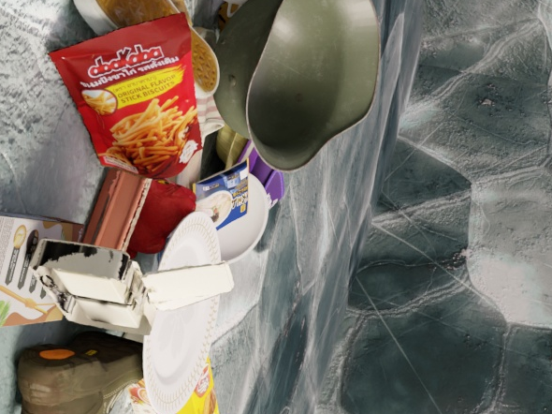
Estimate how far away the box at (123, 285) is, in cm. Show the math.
Opposite edges: (30, 261), (231, 289)
Physical span across the line of sight: about 19.6 cm
Span in pixels = sqrt((231 - 30)^2 + (289 - 261)^2) = 203 px
Focal length: about 860 px
Depth = focal length * physical span / span in pixels = 860 * 19.6 / 203 = 83.0 cm
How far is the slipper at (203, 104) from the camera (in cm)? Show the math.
Opposite edges: (203, 29), (181, 185)
Physical span across the line of sight: about 21.8 cm
Span in pixels = sqrt((203 - 181)^2 + (185 - 29)^2) = 158 px
Depth = focal length * physical span / span in pixels = 860 * 21.8 / 158 = 118.7 cm
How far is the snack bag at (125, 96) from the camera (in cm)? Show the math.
Opposite edges: (117, 29), (167, 178)
Physical span across the line of sight: about 16.5 cm
Span in pixels = sqrt((167 - 117)^2 + (178 - 29)^2) = 157 px
Depth = focal length * physical span / span in pixels = 860 * 16.5 / 157 = 90.4 cm
